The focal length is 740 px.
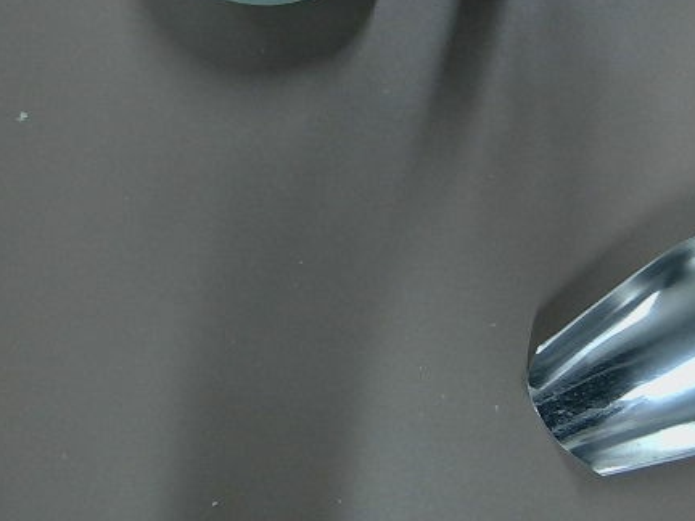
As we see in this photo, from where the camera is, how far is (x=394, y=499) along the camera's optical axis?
0.390 metres

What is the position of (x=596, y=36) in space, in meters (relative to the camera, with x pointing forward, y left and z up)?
(0.383, -0.132, 0.119)

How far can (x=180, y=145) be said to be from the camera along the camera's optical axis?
39.9 centimetres

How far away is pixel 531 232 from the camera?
0.385 m

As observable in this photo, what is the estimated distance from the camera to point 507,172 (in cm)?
38.6

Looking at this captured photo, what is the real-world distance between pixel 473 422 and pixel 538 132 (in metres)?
0.155

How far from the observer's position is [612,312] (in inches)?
14.28

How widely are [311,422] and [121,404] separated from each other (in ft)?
0.327

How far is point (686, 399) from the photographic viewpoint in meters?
0.363

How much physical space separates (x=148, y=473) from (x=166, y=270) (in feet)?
0.344

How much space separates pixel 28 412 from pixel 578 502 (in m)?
0.288

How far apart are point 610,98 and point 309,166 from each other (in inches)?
6.42

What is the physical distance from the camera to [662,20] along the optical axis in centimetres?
38.1

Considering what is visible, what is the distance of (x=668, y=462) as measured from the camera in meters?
0.380

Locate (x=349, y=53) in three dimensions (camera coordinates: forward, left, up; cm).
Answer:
(39.3, -0.1, 11.1)

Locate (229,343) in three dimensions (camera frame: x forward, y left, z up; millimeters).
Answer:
(396, 62, -43)

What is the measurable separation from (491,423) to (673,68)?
0.688ft

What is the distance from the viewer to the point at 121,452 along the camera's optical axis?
400 millimetres
